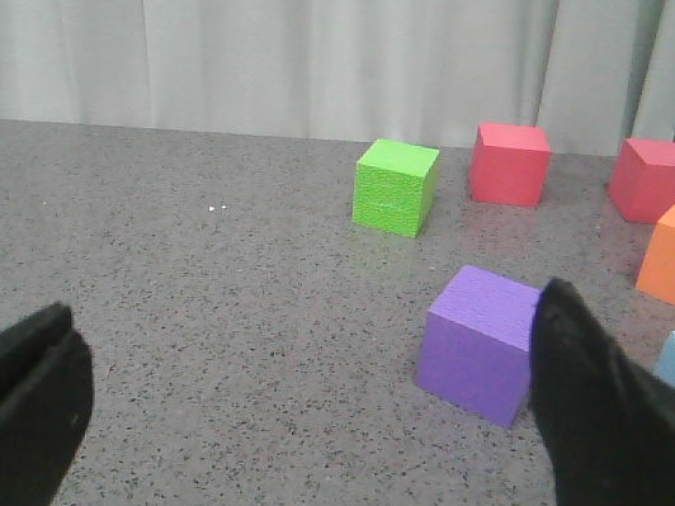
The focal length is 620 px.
<question>Figure out whether the surface at (424, 436) or the surface at (113, 55) is nearer the camera.</question>
<answer>surface at (424, 436)</answer>
<question>Does the surface at (552, 52) lie farther from the camera than the surface at (475, 374)? Write 1 for yes and 0 for no.</question>
<answer>1</answer>
<question>For this image, is the camera closer to the surface at (650, 104) or not, when compared with the surface at (524, 264)? Write 1 for yes and 0 for no.</question>
<answer>0</answer>
